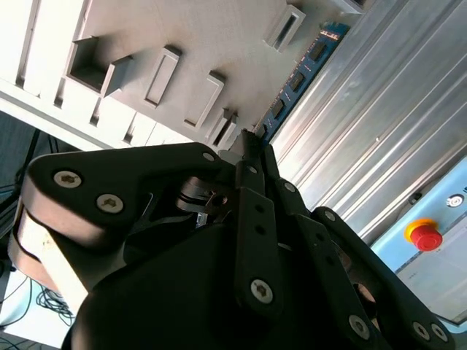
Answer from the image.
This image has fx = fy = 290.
(1) Estimate how far the ram at pixel (297,79) lies from the red stop button at pixel (425,235) in the physical scene.
Solution: around 26.4 cm
(2) Which is nearer in depth, the ram at pixel (297,79) or the red stop button at pixel (425,235)?
Solution: the ram
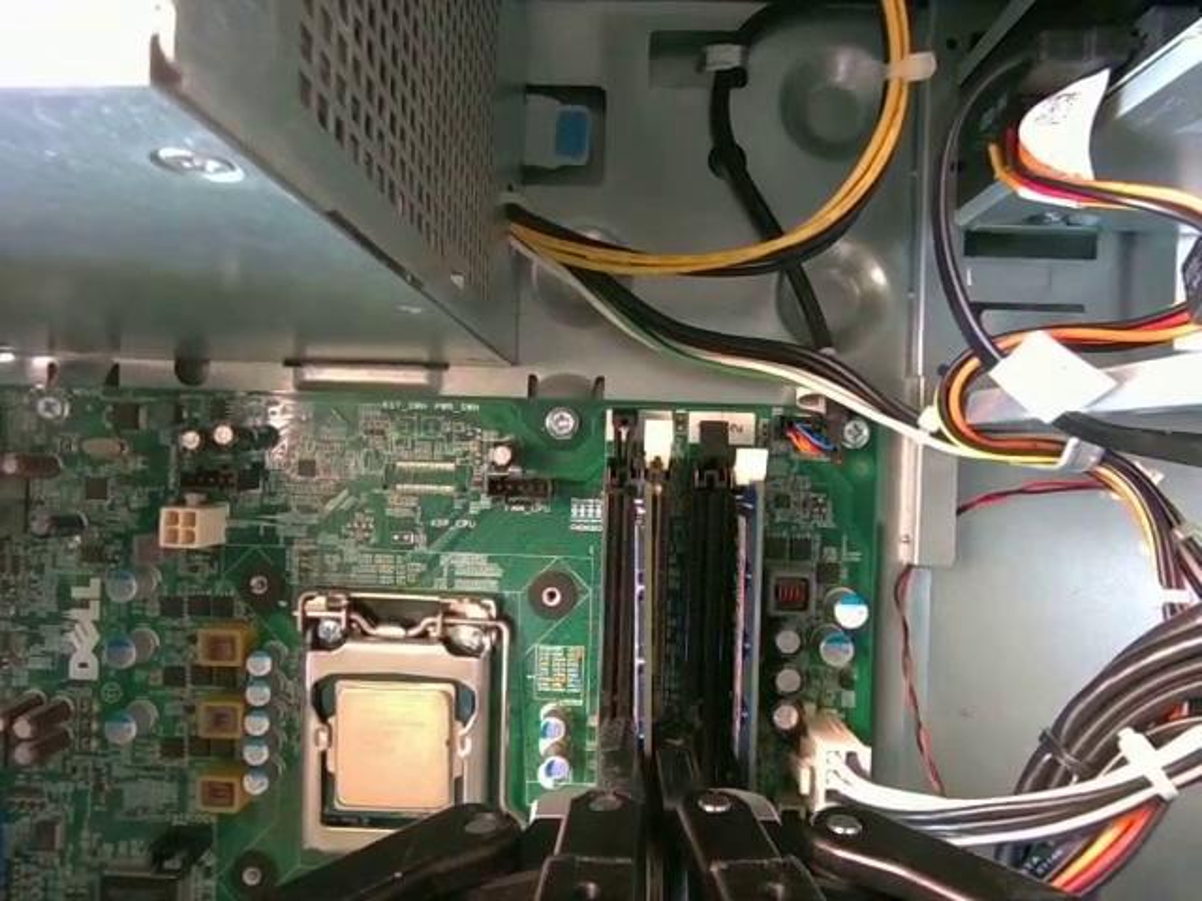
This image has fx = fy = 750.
(3) Estimate how far the glossy green motherboard at pixel (434,488) lies from the dull silver metal lid at pixel (391,742) in the physical scene.
Solution: around 6.3 cm
